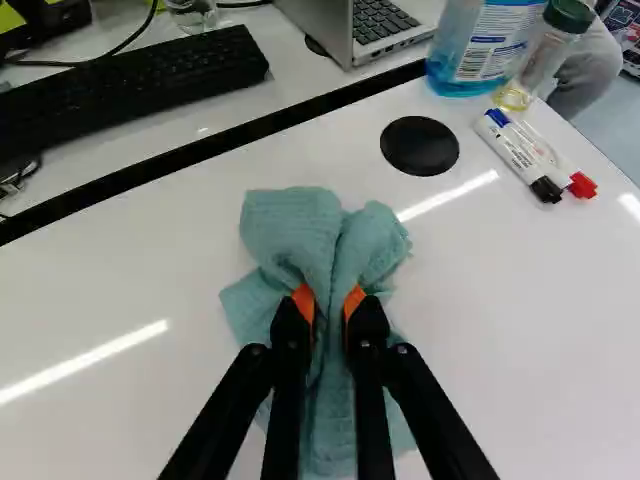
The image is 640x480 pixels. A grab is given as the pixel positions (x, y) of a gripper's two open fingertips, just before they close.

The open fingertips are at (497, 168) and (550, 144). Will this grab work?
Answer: Yes

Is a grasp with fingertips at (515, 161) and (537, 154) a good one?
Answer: No

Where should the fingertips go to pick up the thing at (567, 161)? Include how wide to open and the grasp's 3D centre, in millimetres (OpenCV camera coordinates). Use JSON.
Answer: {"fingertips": [[507, 180], [557, 146]], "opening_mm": 89, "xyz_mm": [227, -96, 261]}

